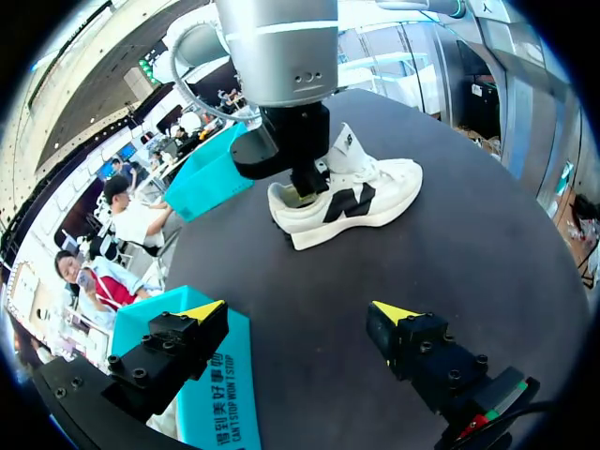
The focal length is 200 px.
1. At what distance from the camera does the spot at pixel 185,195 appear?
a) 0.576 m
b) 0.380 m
a) 0.576 m
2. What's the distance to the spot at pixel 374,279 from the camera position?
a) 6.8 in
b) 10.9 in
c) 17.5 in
b) 10.9 in
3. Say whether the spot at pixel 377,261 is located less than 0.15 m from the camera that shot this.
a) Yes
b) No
b) No
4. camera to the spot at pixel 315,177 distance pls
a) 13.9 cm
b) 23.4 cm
b) 23.4 cm
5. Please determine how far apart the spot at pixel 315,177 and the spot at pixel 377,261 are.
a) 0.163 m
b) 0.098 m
a) 0.163 m
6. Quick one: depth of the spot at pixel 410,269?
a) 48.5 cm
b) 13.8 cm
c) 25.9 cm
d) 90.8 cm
c) 25.9 cm
